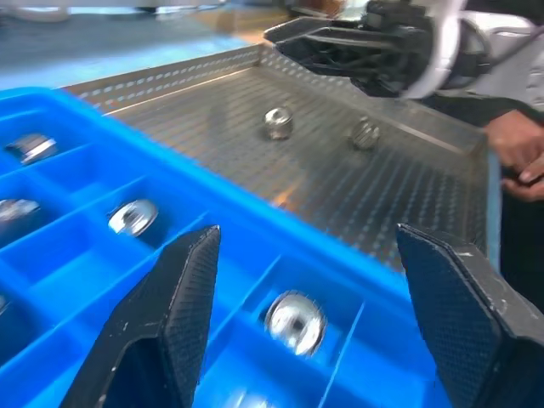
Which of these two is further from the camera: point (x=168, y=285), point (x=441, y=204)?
Point (x=441, y=204).
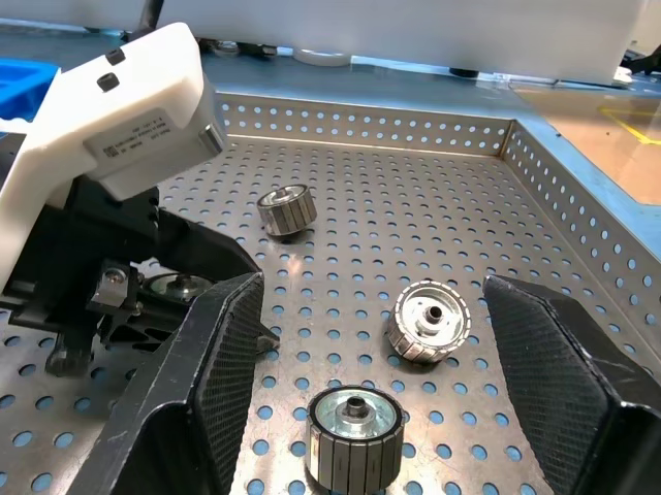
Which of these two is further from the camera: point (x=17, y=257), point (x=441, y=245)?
Point (x=441, y=245).
